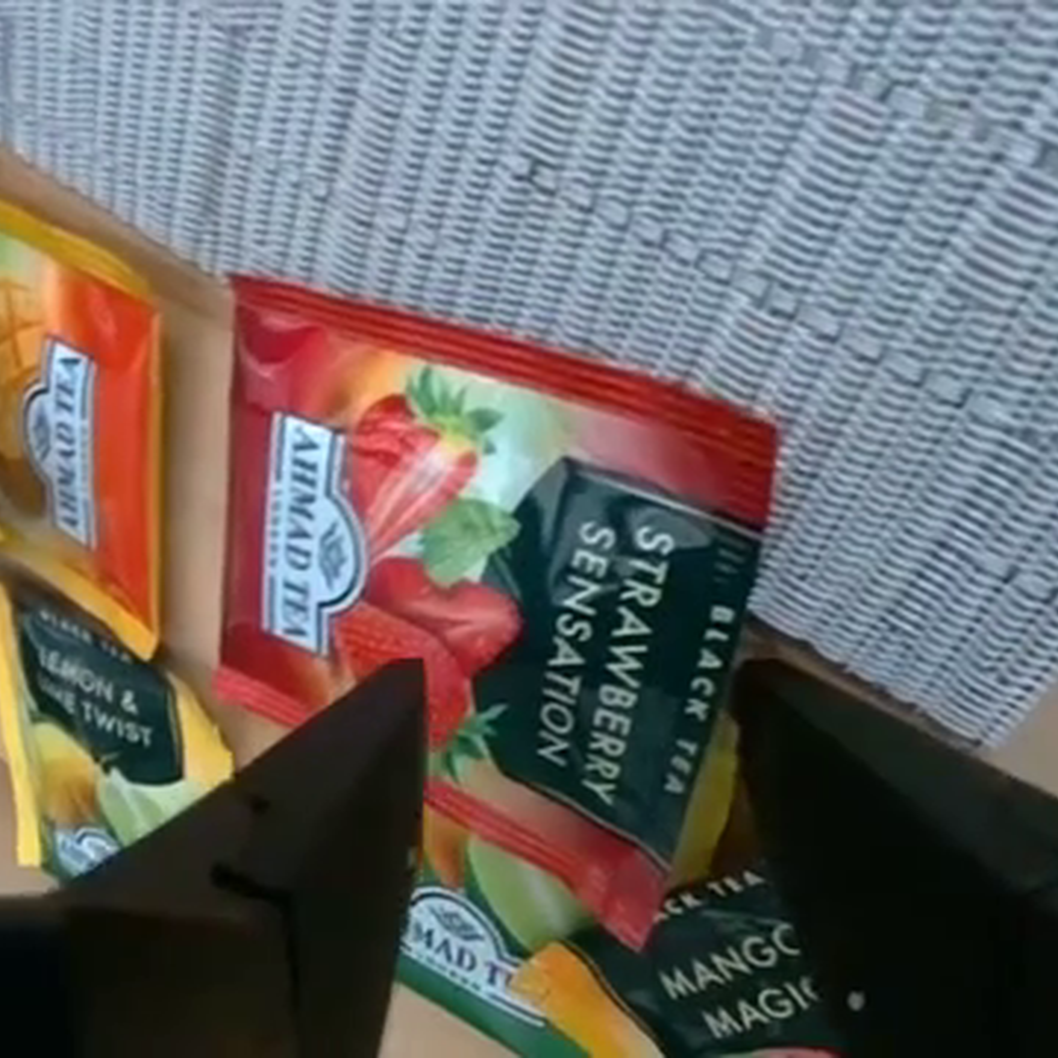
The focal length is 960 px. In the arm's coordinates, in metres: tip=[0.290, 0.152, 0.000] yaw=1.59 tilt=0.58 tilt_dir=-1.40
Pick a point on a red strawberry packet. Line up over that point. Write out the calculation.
Red strawberry packet: at (495, 630)
Going straight down, the gripper lands at: (613, 685)
Gap right in the image ≈ -0.016 m
Gap up in the image ≈ 0.002 m
Image right, in the arm's axes = (cos(yaw), sin(yaw)) = (cos(1.59), sin(1.59)) = (-0.019, 1.000)
Image up, in the arm's axes = (-sin(yaw), cos(yaw)) = (-1.000, -0.019)
Move = gap right · image right + gap up · image up = -0.016 · (-0.019, 1.000) + 0.002 · (-1.000, -0.019) = (-0.002, -0.016) m
Goal = tip + move = (0.290, 0.152) + (-0.002, -0.016) = (0.288, 0.136) m
Distance to move = √((-0.002)² + (-0.016)²) = 0.016 m
Lined up before moving (within 0.02 m)? 0.016 < 0.02, so yes
